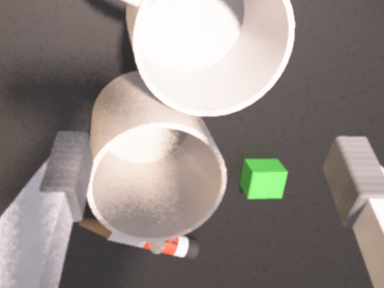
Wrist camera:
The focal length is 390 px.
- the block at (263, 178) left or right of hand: Right.
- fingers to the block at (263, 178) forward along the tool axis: 131 mm.
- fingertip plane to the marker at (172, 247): 103 mm.
